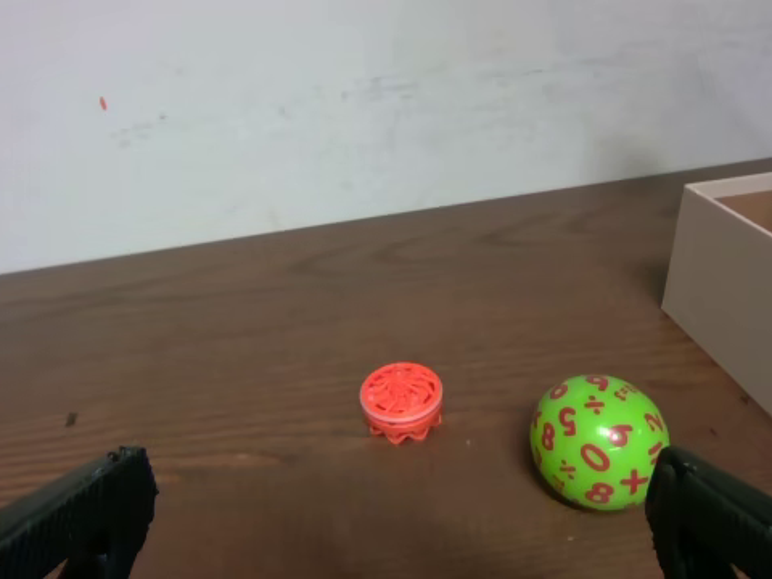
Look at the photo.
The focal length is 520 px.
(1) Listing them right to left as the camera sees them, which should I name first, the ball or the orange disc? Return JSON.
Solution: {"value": "the ball"}
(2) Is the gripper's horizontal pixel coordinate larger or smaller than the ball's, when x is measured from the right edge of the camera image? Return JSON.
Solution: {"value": "larger"}
